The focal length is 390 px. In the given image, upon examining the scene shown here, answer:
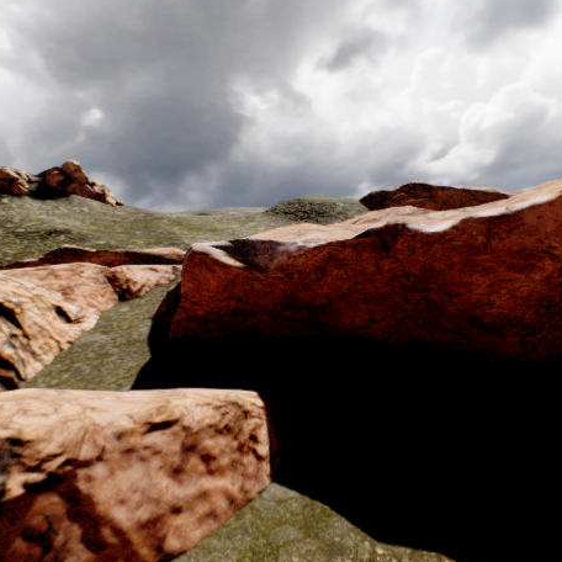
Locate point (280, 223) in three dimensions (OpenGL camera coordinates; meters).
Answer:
(0.00, 8.75, -59.11)

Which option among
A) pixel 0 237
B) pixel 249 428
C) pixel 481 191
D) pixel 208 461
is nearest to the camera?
pixel 208 461

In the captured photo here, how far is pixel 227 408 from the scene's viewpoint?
13842 millimetres

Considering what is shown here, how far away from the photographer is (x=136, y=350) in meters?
22.8

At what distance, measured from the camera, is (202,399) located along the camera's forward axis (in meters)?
13.9

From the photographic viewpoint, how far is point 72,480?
1102 cm

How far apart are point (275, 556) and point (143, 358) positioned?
543 inches

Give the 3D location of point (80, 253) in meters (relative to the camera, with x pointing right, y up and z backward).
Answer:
(-18.39, 2.68, -37.80)

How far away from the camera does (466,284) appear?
15.8m

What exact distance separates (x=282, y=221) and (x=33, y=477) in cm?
5291

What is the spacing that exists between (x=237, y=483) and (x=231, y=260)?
11107 millimetres

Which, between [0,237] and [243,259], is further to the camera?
[0,237]

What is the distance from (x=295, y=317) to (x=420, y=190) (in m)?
47.8

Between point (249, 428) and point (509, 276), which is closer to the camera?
point (249, 428)

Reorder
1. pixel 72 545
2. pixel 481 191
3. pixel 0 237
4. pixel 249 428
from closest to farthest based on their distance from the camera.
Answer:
pixel 72 545, pixel 249 428, pixel 0 237, pixel 481 191

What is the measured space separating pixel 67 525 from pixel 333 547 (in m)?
6.66

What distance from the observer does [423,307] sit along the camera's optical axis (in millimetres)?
18108

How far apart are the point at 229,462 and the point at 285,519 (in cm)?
236

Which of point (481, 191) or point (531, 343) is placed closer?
point (531, 343)

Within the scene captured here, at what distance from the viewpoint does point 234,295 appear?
840 inches

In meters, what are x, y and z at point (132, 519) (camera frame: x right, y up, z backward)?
(-3.83, -6.17, -10.89)

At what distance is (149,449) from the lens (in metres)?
12.1

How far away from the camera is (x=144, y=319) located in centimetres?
2724
